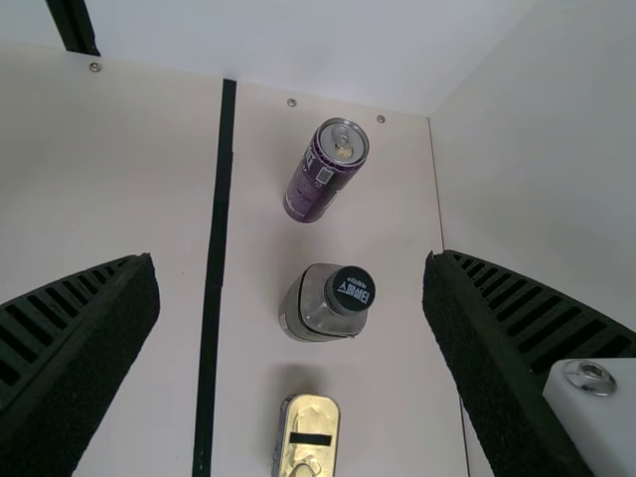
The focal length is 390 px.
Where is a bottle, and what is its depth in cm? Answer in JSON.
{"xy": [325, 305], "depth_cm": 33.2}
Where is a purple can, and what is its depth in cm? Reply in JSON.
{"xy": [336, 153], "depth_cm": 37.7}
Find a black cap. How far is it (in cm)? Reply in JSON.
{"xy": [350, 287], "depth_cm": 31.8}
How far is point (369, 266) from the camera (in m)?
0.52
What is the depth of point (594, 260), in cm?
35.1
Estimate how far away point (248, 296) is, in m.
0.46
